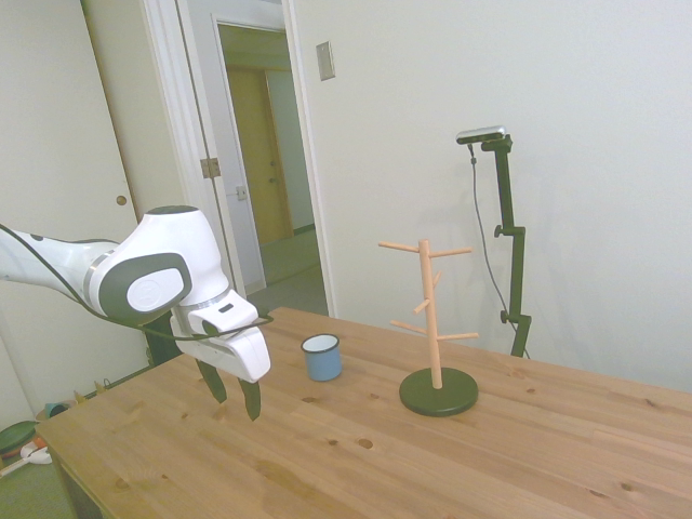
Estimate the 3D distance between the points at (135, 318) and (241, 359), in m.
0.148
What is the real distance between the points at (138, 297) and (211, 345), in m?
0.165
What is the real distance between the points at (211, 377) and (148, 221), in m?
0.295
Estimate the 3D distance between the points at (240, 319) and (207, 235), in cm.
12.5
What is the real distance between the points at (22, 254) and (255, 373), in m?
0.323
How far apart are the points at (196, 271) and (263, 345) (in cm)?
13.9
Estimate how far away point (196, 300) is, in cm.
59.2
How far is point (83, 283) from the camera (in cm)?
53.2
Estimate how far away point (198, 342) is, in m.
0.666
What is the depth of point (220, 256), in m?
0.615
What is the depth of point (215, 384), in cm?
72.2
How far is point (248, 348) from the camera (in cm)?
59.4
